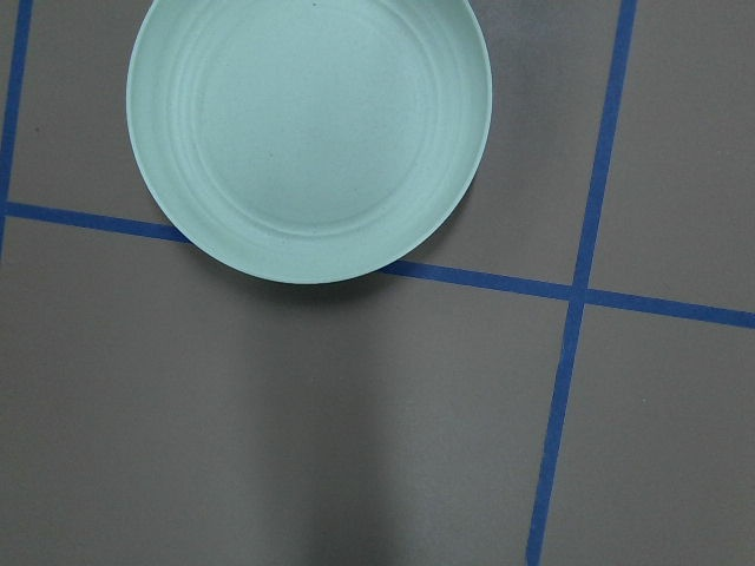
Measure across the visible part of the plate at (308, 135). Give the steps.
Physical size ~ 22.2 cm
Edge pixels: (131, 141), (485, 141)
Size in pixels = 485 - 131 = 354 px
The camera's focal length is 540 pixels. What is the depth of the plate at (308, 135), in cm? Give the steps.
Distance = focal length * physical size / size in pixels = 540 * 22.2 / 354 = 33.9 cm
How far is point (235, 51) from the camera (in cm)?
36.0
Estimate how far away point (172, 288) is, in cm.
37.9
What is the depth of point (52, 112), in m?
0.377
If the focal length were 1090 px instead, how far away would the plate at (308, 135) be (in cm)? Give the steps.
Distance = focal length * physical size / size in pixels = 1090 * 22.2 / 354 = 68.4 cm
